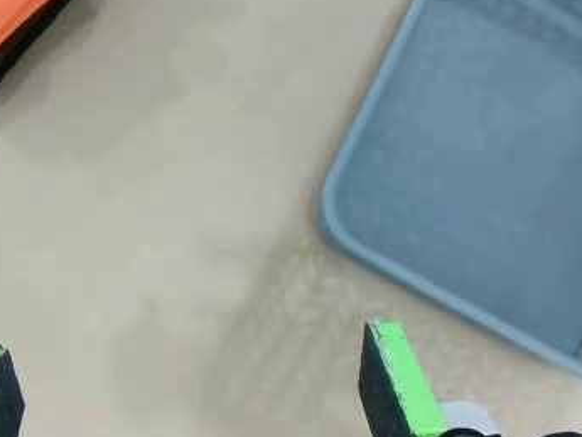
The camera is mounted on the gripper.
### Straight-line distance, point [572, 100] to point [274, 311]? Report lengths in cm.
approximately 25.2cm

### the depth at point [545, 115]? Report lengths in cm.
approximately 39.5cm

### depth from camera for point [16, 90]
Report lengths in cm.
approximately 37.2cm

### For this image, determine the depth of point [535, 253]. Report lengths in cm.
approximately 38.6cm

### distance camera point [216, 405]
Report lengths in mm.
approximately 366mm

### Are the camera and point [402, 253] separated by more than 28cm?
yes

